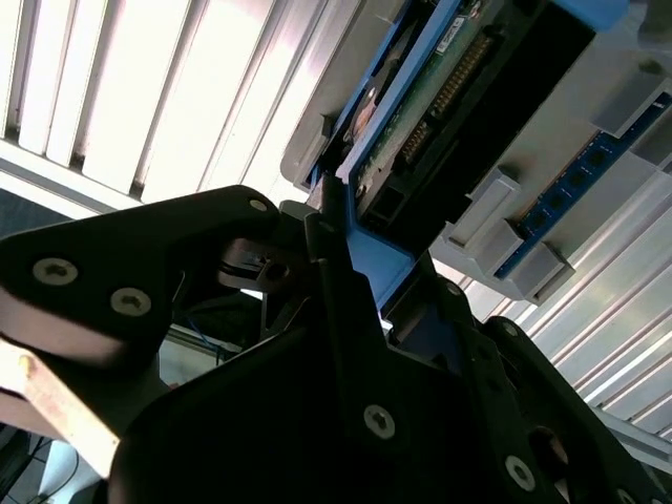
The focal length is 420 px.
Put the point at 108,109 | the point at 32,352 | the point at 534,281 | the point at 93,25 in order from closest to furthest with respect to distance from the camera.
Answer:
the point at 32,352 < the point at 93,25 < the point at 108,109 < the point at 534,281

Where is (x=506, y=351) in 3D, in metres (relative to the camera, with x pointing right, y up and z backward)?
(0.047, -0.028, -0.112)

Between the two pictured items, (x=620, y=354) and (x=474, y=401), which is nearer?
(x=474, y=401)

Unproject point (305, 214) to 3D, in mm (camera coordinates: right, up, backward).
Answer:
(-9, 10, -121)

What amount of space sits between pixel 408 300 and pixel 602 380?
0.335 m

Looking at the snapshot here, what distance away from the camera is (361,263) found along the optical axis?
0.122 m

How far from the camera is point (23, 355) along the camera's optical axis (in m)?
0.065

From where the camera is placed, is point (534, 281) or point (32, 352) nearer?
point (32, 352)

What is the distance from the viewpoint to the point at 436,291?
116mm

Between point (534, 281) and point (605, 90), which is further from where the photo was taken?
point (534, 281)

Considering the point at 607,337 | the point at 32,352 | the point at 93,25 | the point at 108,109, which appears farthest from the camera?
the point at 607,337

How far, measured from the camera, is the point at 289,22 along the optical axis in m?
0.227

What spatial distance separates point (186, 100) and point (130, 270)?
206 millimetres

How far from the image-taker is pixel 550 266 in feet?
0.901

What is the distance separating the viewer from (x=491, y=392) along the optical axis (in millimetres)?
81

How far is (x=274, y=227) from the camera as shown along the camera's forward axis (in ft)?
0.351

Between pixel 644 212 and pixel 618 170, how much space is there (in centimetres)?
4.6

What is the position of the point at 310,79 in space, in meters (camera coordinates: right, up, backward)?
(-0.014, 0.099, -0.242)

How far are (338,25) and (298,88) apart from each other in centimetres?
4.1

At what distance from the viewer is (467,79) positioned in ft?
0.322

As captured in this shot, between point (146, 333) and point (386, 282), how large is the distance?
0.076 m

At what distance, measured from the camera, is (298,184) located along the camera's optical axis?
266 mm
